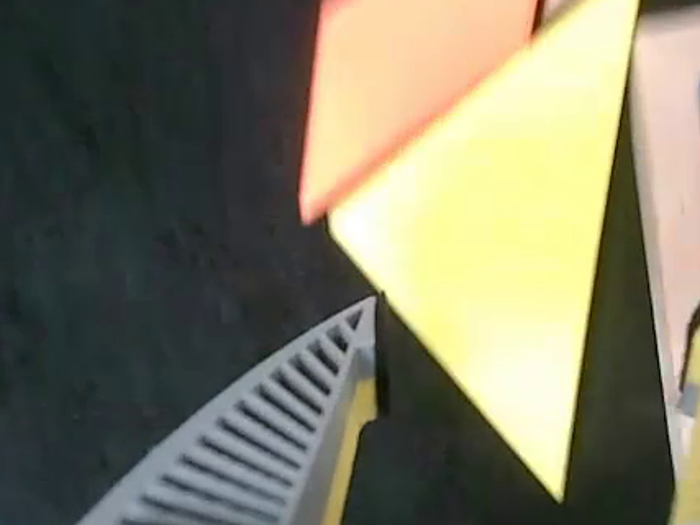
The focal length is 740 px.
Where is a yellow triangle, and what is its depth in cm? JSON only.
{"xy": [476, 230], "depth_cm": 13.3}
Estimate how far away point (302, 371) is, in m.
0.109
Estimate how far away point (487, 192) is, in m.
0.131
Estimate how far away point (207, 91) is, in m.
0.132
